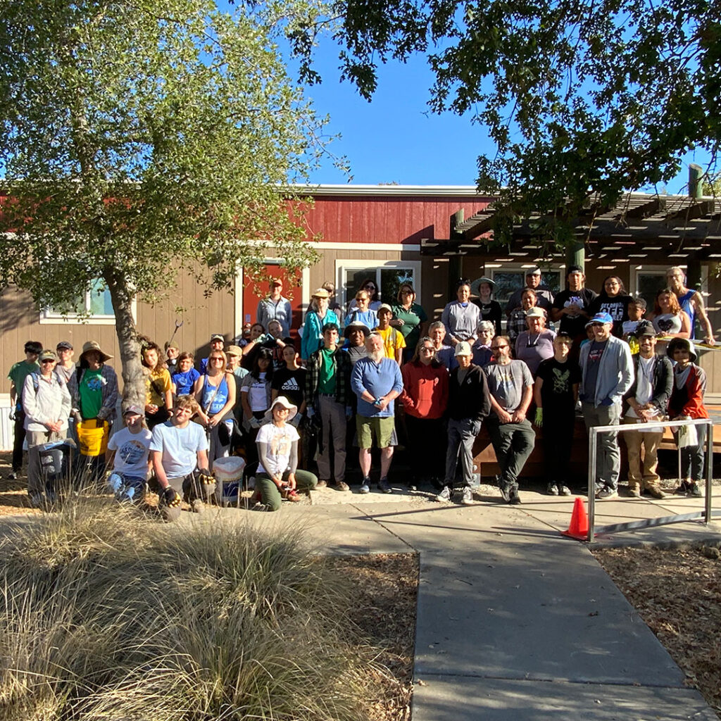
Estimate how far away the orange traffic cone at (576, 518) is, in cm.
601.2
